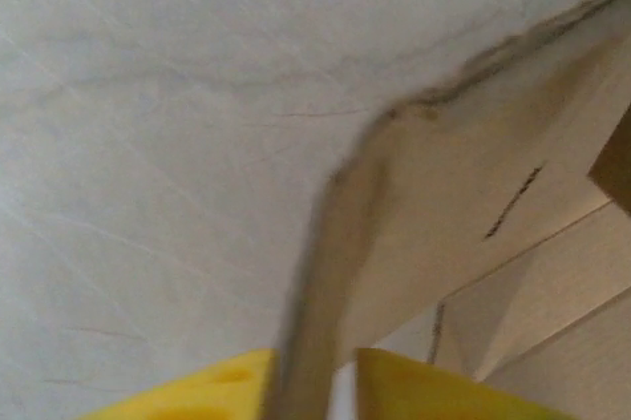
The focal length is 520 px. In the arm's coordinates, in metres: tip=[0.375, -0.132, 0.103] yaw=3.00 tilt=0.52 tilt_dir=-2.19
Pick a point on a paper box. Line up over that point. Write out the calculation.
Paper box: at (536, 205)
Spot straight below the gripper: (253, 288)
Error right in the image ≈ 0.096 m
Error up in the image ≈ 0.027 m
Image right, in the arm's axes = (cos(yaw), sin(yaw)) = (cos(3.00), sin(3.00)) = (-0.990, 0.141)
Image up, in the arm's axes = (-sin(yaw), cos(yaw)) = (-0.141, -0.990)
Move = error right · image right + error up · image up = 0.096 · (-0.990, 0.141) + 0.027 · (-0.141, -0.990) = (-0.099, -0.013) m
New position = tip + move = (0.375, -0.132) + (-0.099, -0.013) = (0.276, -0.145) m
Length of the move = √((-0.099)² + (-0.013)²) = 0.100 m
Lined up before the move (within 0.02 m)? 0.100 ≥ 0.02, so no
